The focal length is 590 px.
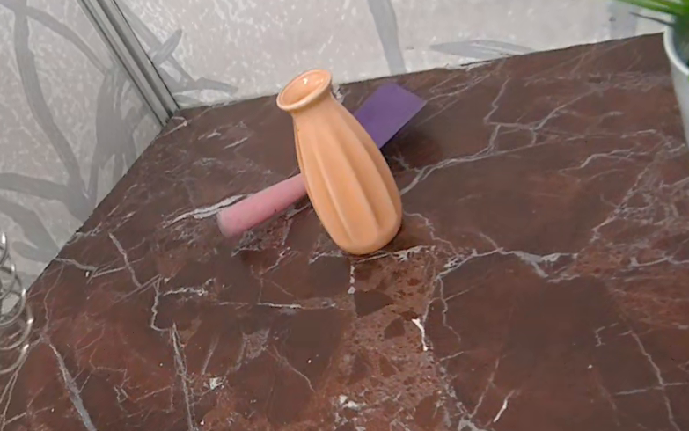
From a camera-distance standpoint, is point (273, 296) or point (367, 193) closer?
point (367, 193)

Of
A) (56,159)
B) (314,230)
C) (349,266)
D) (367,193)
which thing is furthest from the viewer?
(56,159)

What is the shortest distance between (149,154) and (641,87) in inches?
21.81

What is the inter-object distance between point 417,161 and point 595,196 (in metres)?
0.144

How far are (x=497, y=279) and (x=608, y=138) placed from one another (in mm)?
128

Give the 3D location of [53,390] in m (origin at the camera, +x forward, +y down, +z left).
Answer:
(0.497, 0.153, 0.270)

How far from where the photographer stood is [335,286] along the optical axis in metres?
0.454

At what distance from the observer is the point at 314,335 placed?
42.5 centimetres

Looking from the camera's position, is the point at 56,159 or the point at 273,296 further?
the point at 56,159

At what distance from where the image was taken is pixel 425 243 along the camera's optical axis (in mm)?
451

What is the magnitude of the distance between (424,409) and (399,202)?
15.8 cm

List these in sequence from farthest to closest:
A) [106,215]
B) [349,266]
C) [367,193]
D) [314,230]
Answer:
[106,215]
[314,230]
[349,266]
[367,193]

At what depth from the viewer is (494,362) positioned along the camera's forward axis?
358 millimetres

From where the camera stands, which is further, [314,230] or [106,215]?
[106,215]

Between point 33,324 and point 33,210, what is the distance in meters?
0.205

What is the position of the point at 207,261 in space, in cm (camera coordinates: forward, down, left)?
(54.7, 4.2, 13.2)

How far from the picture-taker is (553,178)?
45.0 cm

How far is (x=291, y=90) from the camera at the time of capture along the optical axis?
41.5cm

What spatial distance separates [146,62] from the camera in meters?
0.855

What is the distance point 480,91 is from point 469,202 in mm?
134

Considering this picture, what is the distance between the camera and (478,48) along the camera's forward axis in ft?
2.059

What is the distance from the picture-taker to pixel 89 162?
2.674 ft

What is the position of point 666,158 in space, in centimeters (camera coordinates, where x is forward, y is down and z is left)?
(42.7, -2.8, -19.1)
